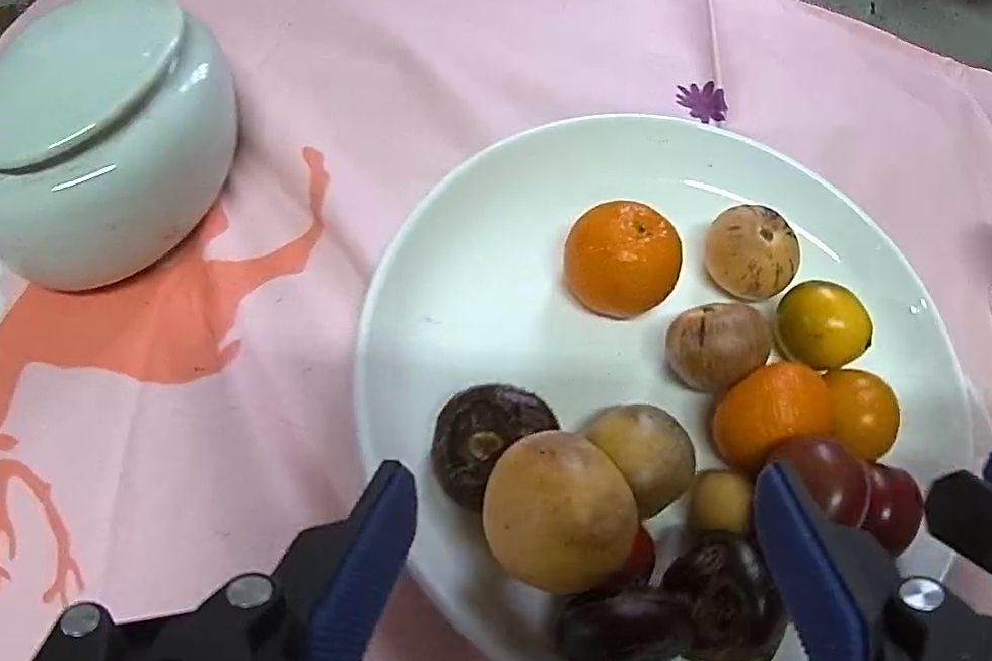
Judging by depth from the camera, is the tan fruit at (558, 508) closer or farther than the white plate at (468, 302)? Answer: closer
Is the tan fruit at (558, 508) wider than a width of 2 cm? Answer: yes
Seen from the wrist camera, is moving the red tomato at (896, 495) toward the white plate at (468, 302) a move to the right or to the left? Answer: left
